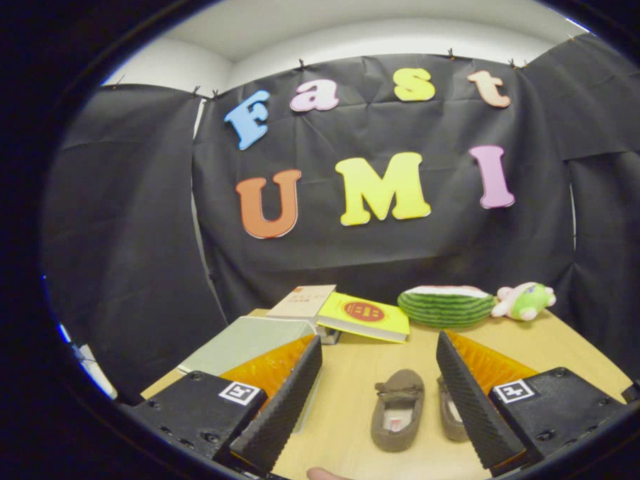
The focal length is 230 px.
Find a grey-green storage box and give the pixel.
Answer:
[240,342]

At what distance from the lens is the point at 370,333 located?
0.529 meters

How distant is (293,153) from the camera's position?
0.847 m

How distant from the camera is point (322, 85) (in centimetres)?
75.4

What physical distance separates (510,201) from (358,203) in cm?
55.7

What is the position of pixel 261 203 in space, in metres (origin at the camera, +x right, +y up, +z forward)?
(-0.251, 0.168, 0.920)

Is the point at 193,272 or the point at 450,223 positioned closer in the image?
the point at 450,223

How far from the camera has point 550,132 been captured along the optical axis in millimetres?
433

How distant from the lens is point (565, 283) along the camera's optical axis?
46.8 cm

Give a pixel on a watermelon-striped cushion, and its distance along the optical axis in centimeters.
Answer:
(446,305), 50.4 centimeters

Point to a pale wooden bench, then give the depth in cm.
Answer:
(371, 360), 46.3 cm

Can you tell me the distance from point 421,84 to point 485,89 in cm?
26.8

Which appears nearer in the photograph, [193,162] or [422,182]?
[422,182]

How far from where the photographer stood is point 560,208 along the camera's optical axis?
0.475 m

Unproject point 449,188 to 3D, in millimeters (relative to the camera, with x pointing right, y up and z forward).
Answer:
(429, 208, 665)

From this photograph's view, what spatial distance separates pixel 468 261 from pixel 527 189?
396mm

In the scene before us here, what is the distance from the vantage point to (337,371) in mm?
440

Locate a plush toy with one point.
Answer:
[526, 300]

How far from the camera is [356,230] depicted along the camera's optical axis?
2.647ft

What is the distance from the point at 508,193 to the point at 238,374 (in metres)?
0.882
